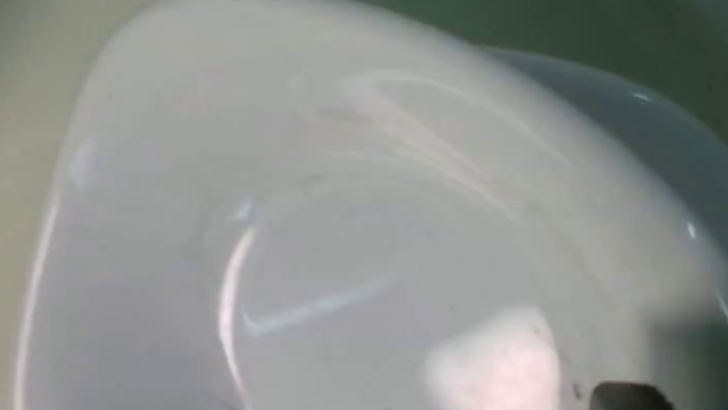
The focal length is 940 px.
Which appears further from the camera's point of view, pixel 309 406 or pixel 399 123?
pixel 309 406

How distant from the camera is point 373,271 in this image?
0.17 metres

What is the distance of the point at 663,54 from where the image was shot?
7.36 inches

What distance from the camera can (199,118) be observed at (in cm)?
16.7

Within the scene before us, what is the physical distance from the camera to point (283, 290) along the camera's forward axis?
18.1 cm

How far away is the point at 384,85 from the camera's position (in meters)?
0.15

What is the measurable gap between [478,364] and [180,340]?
2.26 inches

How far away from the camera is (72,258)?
17.4 cm

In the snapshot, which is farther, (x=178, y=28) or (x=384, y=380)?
(x=384, y=380)

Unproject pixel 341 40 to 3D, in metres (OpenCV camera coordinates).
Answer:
(-0.003, -0.026, 0.145)

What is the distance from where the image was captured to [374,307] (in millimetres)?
177

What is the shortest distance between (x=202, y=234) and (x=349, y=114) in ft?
0.14

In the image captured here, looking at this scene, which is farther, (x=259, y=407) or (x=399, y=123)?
(x=259, y=407)

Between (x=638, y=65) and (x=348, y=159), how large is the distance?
0.213ft

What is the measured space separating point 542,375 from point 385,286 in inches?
1.29

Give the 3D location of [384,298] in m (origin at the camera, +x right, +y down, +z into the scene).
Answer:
(0.004, 0.018, 0.176)

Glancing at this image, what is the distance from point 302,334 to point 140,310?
31 millimetres

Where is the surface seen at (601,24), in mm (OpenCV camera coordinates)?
(48, -36, 189)

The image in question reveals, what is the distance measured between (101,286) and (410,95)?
0.238ft

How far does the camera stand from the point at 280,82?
0.16 meters

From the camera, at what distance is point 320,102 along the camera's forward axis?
15.7 centimetres
